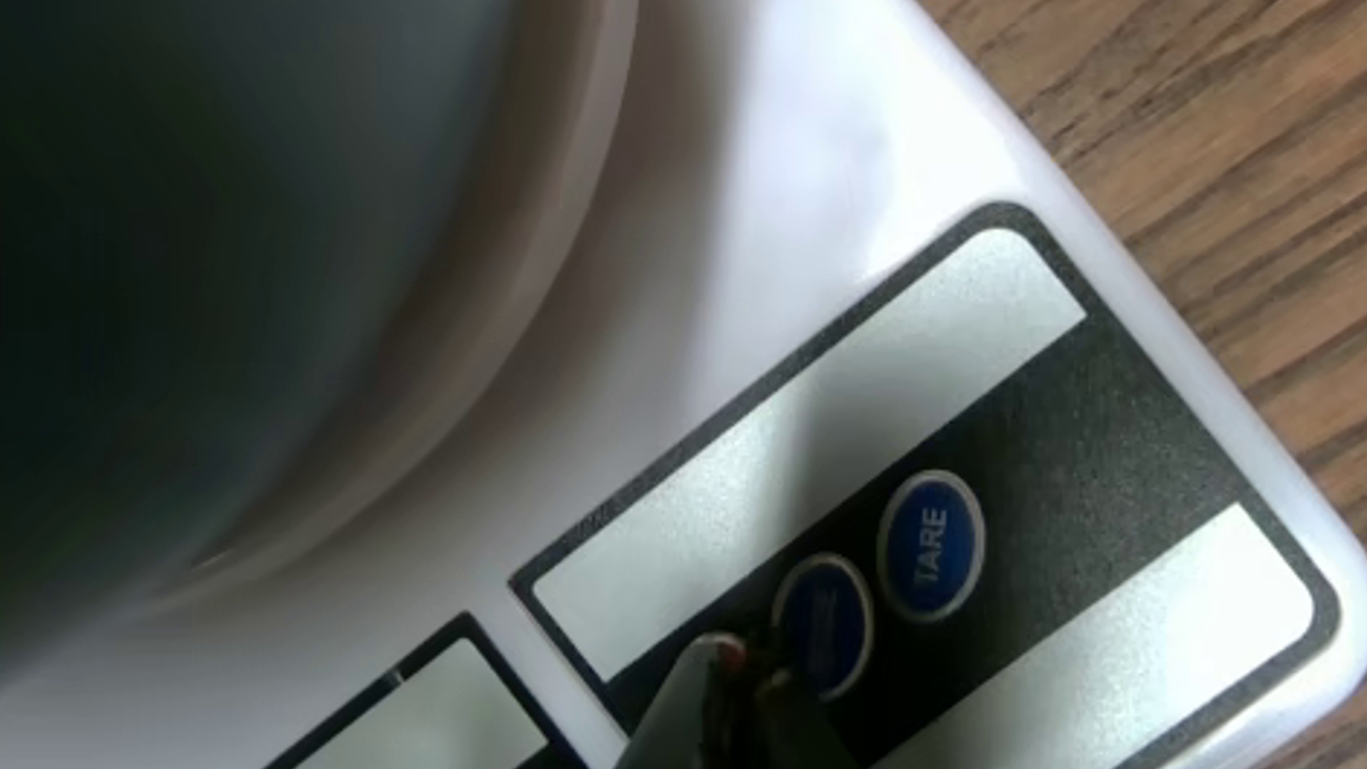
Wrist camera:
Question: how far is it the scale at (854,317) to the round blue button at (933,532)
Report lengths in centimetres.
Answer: 2.4

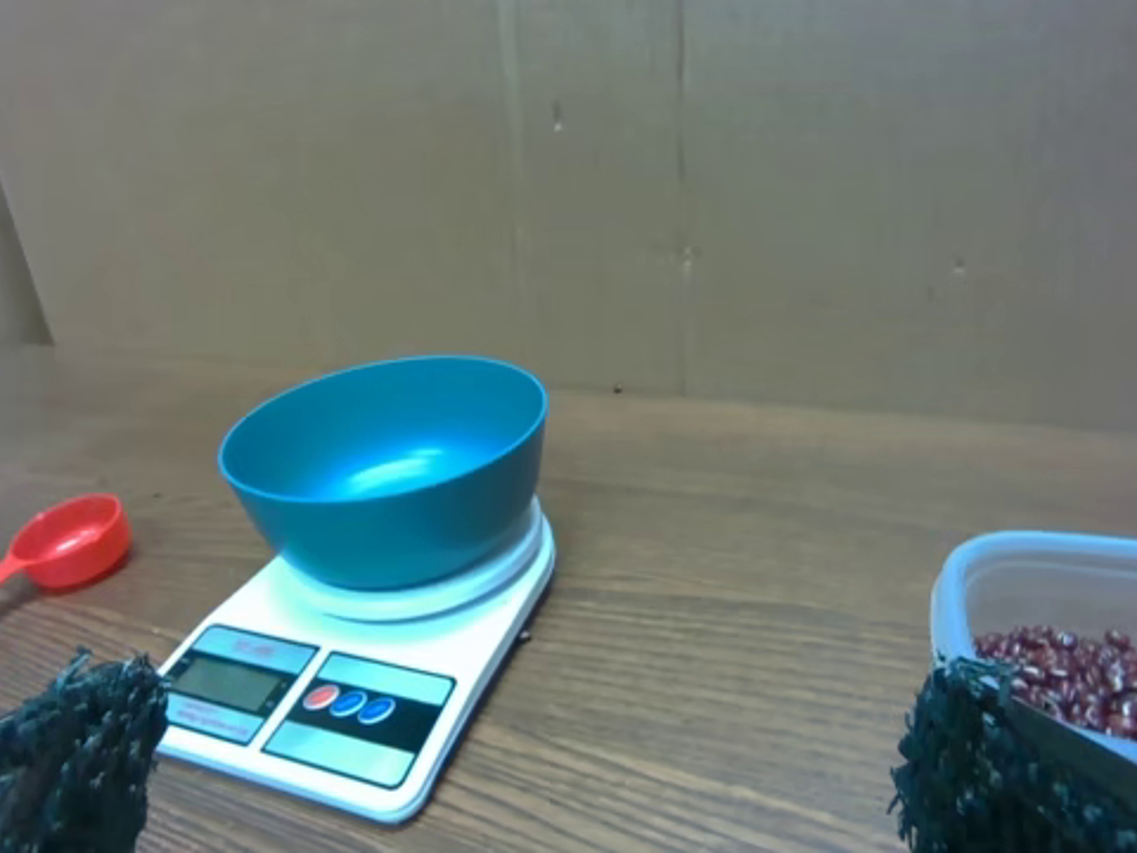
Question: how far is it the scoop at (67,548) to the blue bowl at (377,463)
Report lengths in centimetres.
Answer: 19.1

